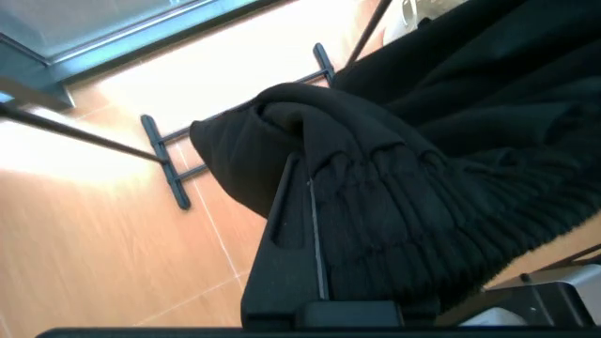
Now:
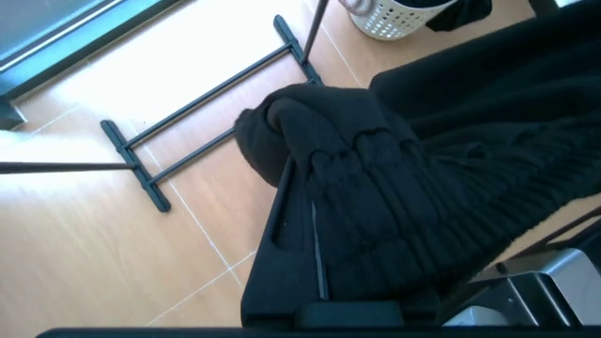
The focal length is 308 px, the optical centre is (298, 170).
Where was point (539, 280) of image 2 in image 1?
[562, 289]
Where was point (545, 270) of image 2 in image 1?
[569, 281]
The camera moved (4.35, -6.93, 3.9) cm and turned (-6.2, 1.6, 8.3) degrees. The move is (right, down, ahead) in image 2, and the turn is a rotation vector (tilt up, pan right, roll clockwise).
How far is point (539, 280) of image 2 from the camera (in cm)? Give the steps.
Same point in image 1: (562, 289)
Lens distortion: small
With the camera's turn undone = (562, 289) rotated by (6.2, -1.6, -8.3) degrees = (552, 214)
Disparity in y = 214 − 280 = -66 px
Pixels from centre = 214 − 170 = 44 px
Depth = (focal length × move down − pixels from centre × move ahead) / disparity = (308 × (-6.93) − 44 × 3.9) / (-66) = (-2134.44 − 171.6) / (-66) = -2306.04 / (-66) = 34.9 cm
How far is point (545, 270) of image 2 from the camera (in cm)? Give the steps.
Same point in image 1: (569, 281)
Lens distortion: small
With the camera's turn undone = (569, 281) rotated by (6.2, -1.6, -8.3) degrees = (558, 205)
Disparity in y = 205 − 270 = -65 px
Pixels from centre = 205 − 170 = 35 px
Depth = (focal length × move down − pixels from centre × move ahead) / disparity = (308 × (-6.93) − 35 × 3.9) / (-65) = (-2134.44 − 136.5) / (-65) = -2270.94 / (-65) = 34.9 cm
